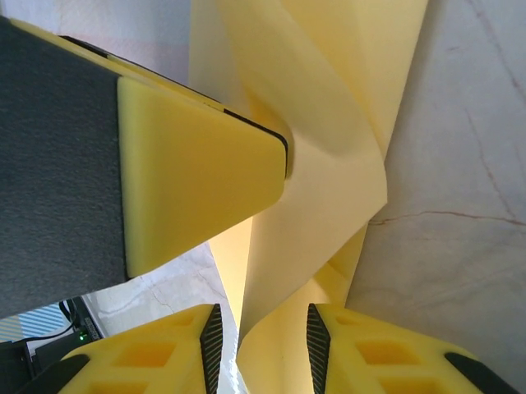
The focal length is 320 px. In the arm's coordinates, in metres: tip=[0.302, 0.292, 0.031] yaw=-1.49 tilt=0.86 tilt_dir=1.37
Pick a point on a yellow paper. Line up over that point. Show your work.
Yellow paper: pixel (329, 189)
Going straight down, the gripper lands at: (299, 300)
Error right in the picture ~ 0.008 m
Error up in the picture ~ 0.037 m
Picture right, in the arm's axes = (cos(yaw), sin(yaw)) = (cos(-1.49), sin(-1.49)) = (0.081, -0.997)
Picture up, in the arm's axes = (-sin(yaw), cos(yaw)) = (0.997, 0.081)
Move = error right * picture right + error up * picture up = 0.008 * (0.081, -0.997) + 0.037 * (0.997, 0.081) = (0.038, -0.005) m
New position = tip + move = (0.302, 0.292) + (0.038, -0.005) = (0.340, 0.287) m
Distance to move = sqrt(0.038**2 + (-0.005)**2) = 0.038 m
Lined up before the move (within 0.02 m)? 0.038 >= 0.02, so no
